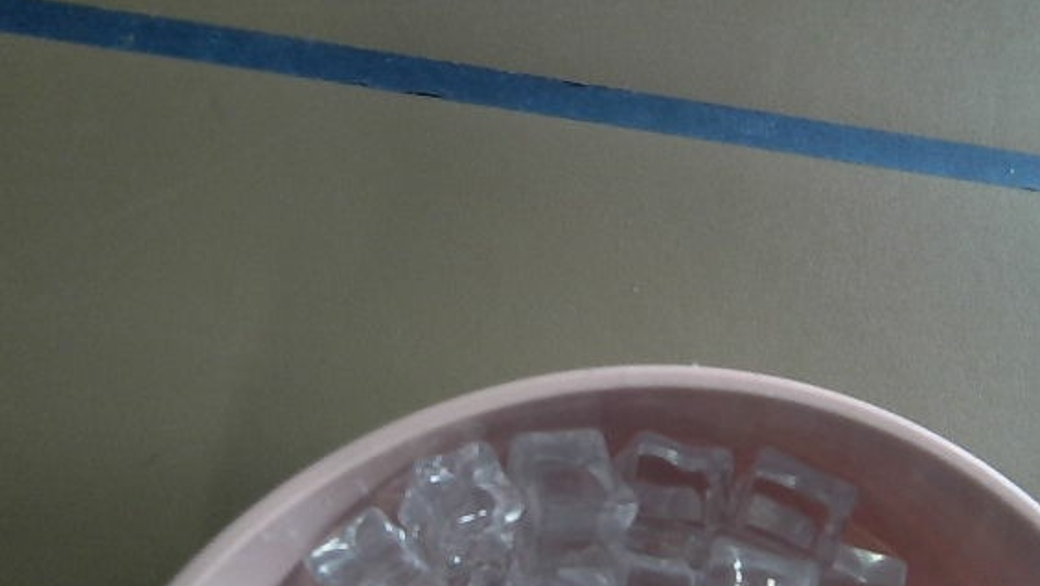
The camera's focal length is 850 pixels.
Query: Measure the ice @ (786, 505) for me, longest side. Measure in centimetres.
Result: I'd say 2.6 cm.
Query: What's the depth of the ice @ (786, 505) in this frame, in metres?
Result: The camera is 0.188 m from the ice @ (786, 505).
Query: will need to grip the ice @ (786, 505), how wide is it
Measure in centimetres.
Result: Something like 1.8 cm.
